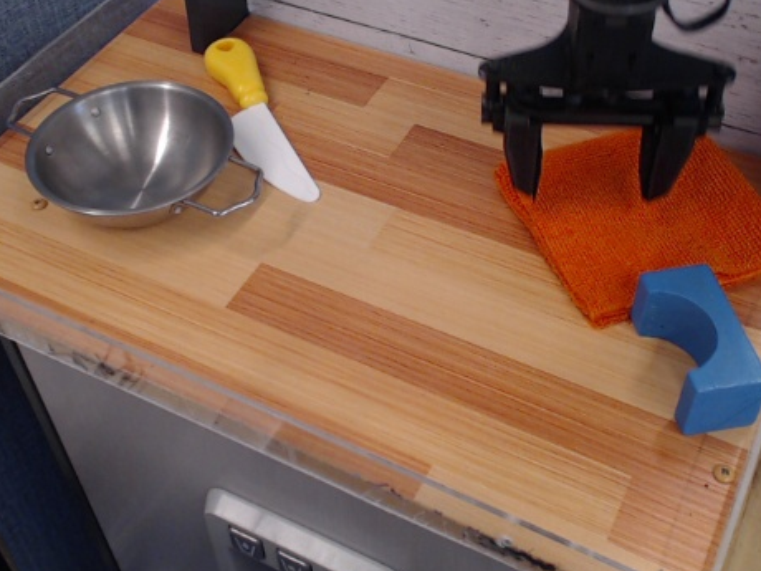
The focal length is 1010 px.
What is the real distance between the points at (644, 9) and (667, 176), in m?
0.097
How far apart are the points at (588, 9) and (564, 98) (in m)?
0.063
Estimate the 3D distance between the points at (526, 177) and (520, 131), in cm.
3.0
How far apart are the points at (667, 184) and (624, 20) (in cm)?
10.0
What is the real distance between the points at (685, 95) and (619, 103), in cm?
2.7
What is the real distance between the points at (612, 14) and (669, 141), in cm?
7.7
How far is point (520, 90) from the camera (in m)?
0.427
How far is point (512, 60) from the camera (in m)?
0.423
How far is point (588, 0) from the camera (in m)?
0.374
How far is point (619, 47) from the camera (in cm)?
39.3
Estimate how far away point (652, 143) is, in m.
0.452
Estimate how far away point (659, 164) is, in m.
0.436
